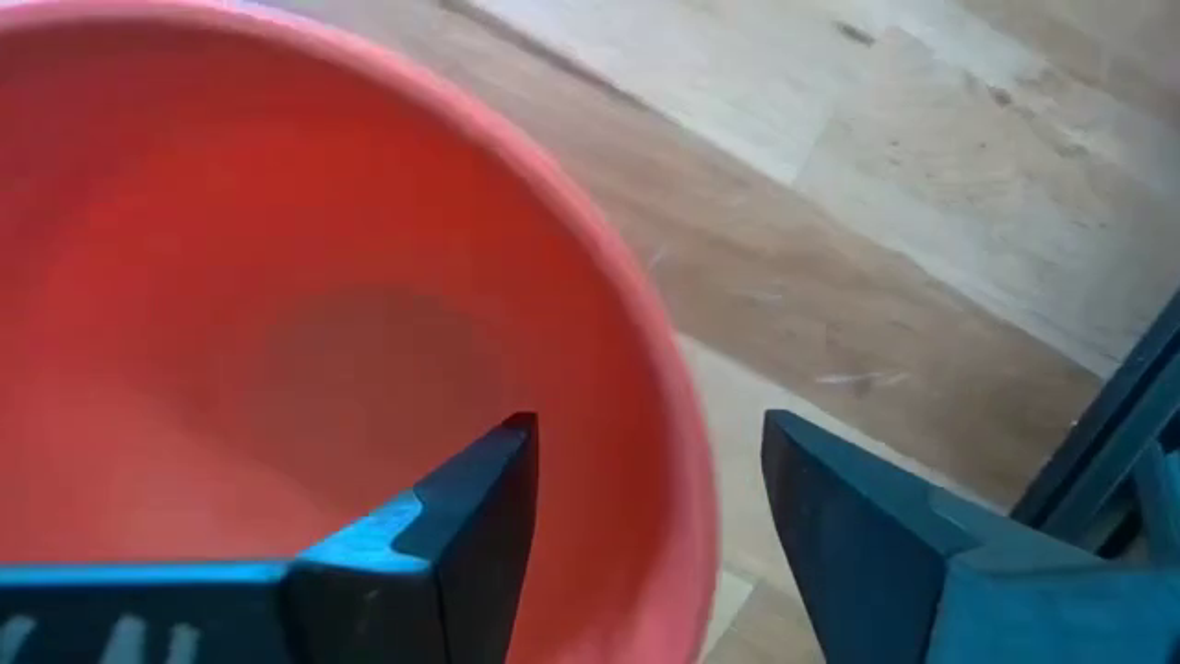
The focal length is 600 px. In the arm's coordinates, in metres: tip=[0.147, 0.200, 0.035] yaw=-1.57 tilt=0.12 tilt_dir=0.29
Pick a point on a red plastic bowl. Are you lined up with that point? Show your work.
Red plastic bowl: at (318, 277)
Going straight down, the gripper lands at: (659, 436)
Gap right in the image ~ -0.079 m
Gap up in the image ~ 0.024 m
Image right, in the arm's axes = (cos(yaw), sin(yaw)) = (cos(-1.57), sin(-1.57)) = (0.001, -1.000)
Image up, in the arm's axes = (-sin(yaw), cos(yaw)) = (1.000, 0.001)
Move = gap right * image right + gap up * image up = -0.079 * (0.001, -1.000) + 0.024 * (1.000, 0.001) = (0.024, 0.079) m
Target = tip + move = (0.147, 0.200) + (0.024, 0.079) = (0.171, 0.279) m
Distance to move = sqrt(0.024**2 + 0.079**2) = 0.083 m
Lined up (within 0.02 m)? 0.083 >= 0.02, so no
